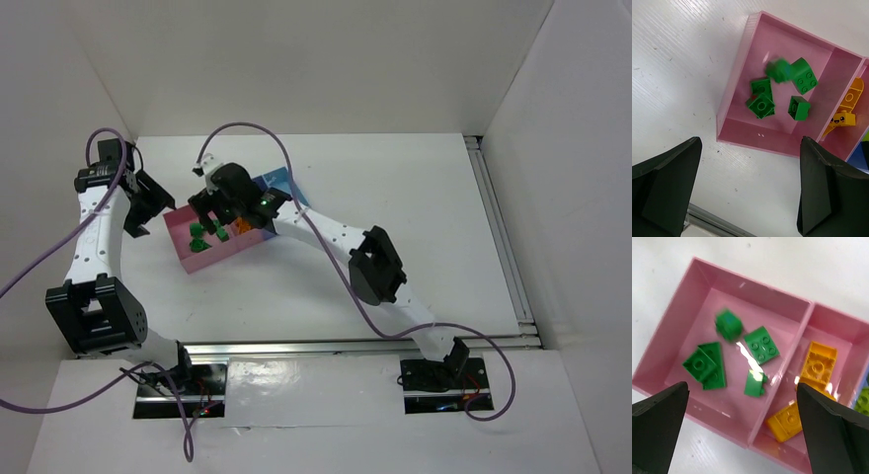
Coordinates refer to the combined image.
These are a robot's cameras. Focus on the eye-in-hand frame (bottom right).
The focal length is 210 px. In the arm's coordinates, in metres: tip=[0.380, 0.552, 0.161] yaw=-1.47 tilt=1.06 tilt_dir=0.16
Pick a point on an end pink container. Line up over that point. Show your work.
End pink container: at (750, 302)
Going straight down, the gripper lands at: (754, 392)
Offset right in the image ≈ -0.007 m
Offset up in the image ≈ 0.126 m
Image right, in the arm's axes = (cos(yaw), sin(yaw)) = (cos(-1.47), sin(-1.47)) = (0.101, -0.995)
Image up, in the arm's axes = (-sin(yaw), cos(yaw)) = (0.995, 0.101)
Move = offset right * image right + offset up * image up = -0.007 * (0.101, -0.995) + 0.126 * (0.995, 0.101) = (0.125, 0.020) m
Target = tip + move = (0.380, 0.552) + (0.125, 0.020) = (0.505, 0.572) m
Distance to move = sqrt(0.125^2 + 0.020^2) = 0.127 m
Lined up already (within 0.02 m)? 0.127 >= 0.02, so no
